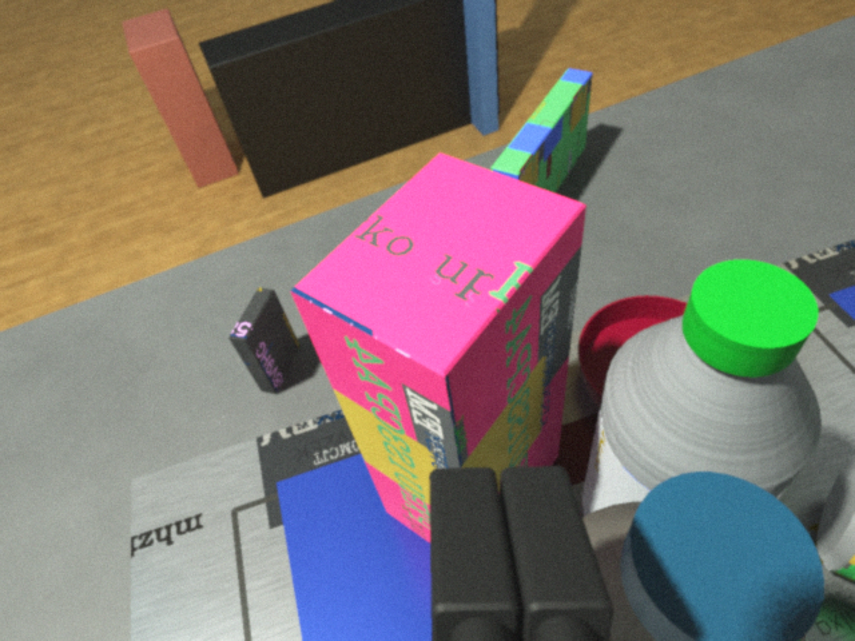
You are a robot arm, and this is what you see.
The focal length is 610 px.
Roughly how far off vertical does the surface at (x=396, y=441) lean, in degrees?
0

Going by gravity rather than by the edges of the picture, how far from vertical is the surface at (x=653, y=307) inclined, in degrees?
12

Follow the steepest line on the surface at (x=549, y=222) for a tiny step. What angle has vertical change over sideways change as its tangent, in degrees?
0

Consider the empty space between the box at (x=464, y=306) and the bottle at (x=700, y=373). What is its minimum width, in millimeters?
19

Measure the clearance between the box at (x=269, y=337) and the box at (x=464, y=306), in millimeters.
98

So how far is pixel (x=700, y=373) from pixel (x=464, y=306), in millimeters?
69

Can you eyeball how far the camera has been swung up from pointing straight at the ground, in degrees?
39

